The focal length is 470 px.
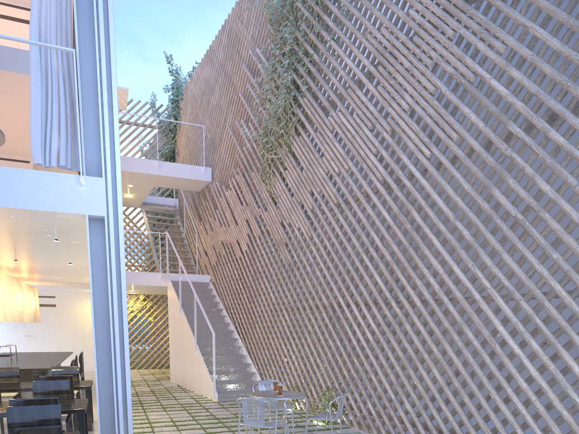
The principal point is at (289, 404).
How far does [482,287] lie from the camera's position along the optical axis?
2.44 m

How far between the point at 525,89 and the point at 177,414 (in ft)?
11.8

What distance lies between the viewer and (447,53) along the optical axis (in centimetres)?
246

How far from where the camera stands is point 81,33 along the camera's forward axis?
2.05m

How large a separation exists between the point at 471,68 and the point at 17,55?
321cm

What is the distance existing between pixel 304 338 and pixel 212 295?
226cm

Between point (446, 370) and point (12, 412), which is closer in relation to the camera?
point (12, 412)

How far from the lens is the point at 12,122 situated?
428 cm

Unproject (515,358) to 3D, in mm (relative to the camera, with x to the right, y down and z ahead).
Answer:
(1747, -351, 3599)

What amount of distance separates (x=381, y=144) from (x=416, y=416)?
1.81 m

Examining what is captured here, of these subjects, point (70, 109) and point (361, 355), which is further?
point (361, 355)

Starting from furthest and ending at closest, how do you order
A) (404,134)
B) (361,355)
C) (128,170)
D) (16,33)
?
(128,170) → (16,33) → (361,355) → (404,134)

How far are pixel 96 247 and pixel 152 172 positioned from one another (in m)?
4.14

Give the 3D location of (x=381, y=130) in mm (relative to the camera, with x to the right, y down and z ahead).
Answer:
(585, -1741, 2963)

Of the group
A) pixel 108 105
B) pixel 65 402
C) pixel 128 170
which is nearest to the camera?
pixel 108 105

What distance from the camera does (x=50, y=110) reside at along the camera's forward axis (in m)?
2.08

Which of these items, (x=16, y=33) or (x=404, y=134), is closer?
(x=404, y=134)

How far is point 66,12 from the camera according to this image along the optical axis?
6.78 feet

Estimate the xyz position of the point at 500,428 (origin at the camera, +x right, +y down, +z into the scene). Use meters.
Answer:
(1.06, 0.12, 2.33)

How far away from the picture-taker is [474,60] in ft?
7.92

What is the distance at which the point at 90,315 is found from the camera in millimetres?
7286

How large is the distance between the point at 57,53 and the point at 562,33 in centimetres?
317

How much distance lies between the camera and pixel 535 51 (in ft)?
10.8
